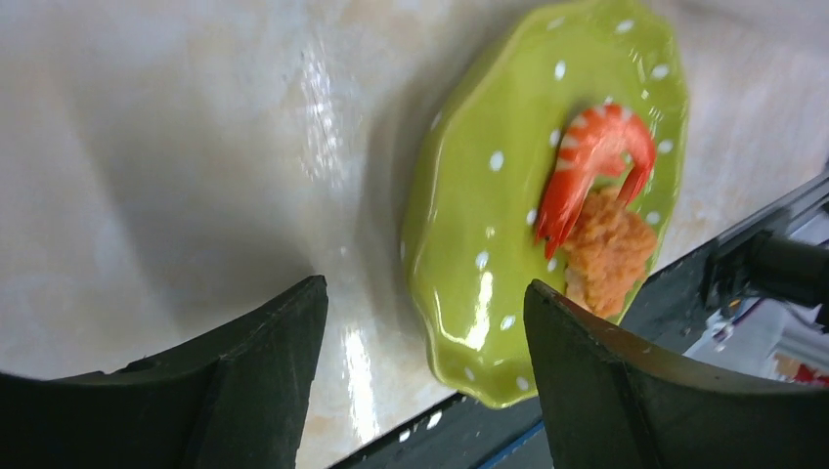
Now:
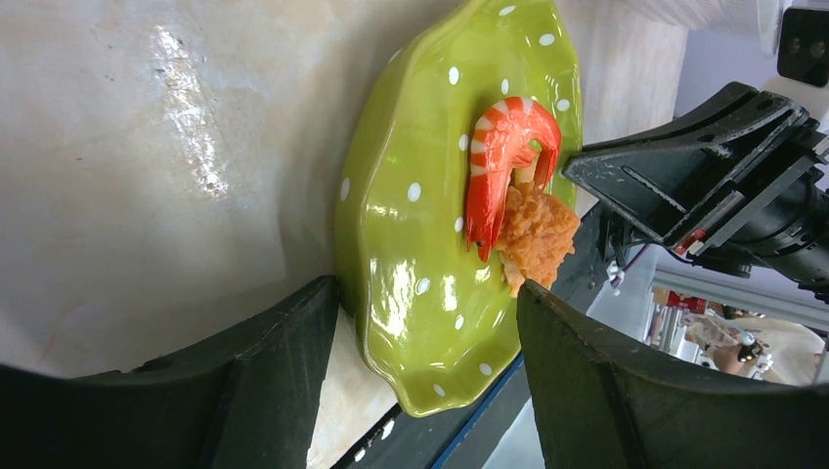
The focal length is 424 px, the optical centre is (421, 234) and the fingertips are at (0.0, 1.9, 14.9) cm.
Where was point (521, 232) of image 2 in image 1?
[593, 236]
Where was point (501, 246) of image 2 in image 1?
[569, 246]
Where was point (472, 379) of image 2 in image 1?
[509, 388]
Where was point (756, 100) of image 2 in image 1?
out of view
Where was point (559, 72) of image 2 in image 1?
[666, 107]
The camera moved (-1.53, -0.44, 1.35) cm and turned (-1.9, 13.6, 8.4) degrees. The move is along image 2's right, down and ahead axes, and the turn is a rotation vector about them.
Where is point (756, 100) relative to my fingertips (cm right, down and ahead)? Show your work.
Same point in image 1: out of view, so can't triangulate
Estimated depth ≈ 24.1 cm
Right of the camera ≈ 19.3 cm
Down from the camera ≈ -7.8 cm
From the fingertips = (right, down, depth) − fingertips = (19.3, -7.8, 24.1) − (0.0, 1.9, 14.9) = (19.3, -9.7, 9.2) cm
Between the fingers? no
